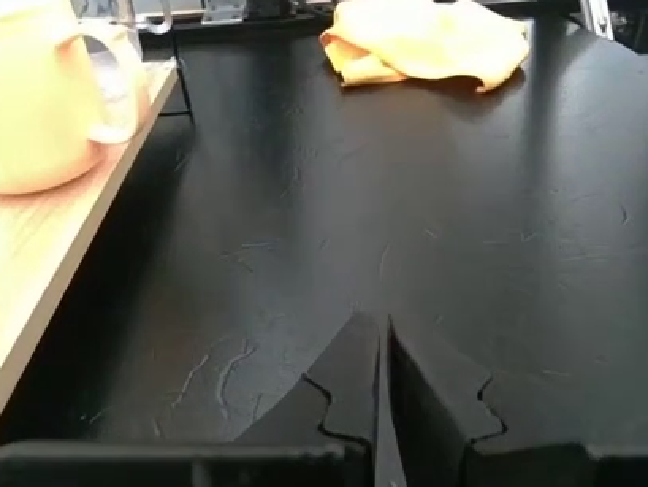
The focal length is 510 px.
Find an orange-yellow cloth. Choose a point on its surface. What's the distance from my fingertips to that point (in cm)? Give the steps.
Where the fingertips would meet: pixel (382, 339), depth: about 11.0 cm
Orange-yellow cloth: pixel (400, 37), depth: about 47.2 cm
Forward = object depth - fingertip depth = 47.2 - 11.0 = 36.2 cm
Right of the fingertips: about 5.0 cm
Down from the fingertips: about -21.5 cm
Distance = sqrt(forward^2 + right^2 + down^2) = sqrt(36.2^2 + 5.0^2 + (-21.5)^2) = 42.4 cm
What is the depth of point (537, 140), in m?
0.370
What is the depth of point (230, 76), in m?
0.496
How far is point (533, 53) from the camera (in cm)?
51.2
